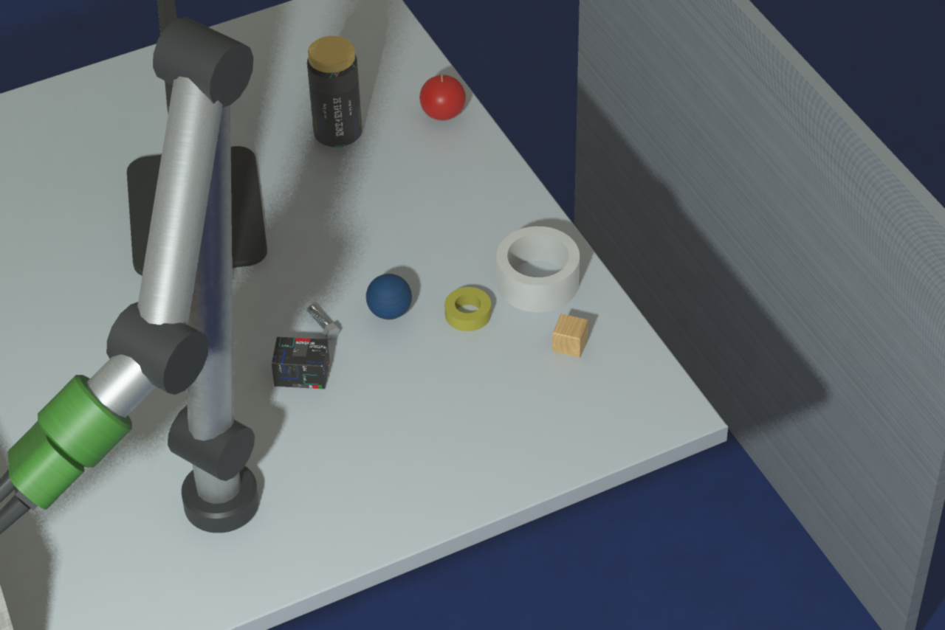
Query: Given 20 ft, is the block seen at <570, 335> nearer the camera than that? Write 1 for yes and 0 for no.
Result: 1
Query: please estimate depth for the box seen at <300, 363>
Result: 8 ft
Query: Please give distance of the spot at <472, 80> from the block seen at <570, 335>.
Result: 5 ft
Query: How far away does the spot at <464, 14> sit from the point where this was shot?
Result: 14 ft
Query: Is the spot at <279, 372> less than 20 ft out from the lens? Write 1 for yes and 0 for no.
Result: 1
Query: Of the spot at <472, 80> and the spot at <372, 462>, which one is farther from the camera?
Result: The spot at <472, 80>
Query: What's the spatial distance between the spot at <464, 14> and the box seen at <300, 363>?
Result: 6 ft
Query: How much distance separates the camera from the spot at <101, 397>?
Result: 7 ft
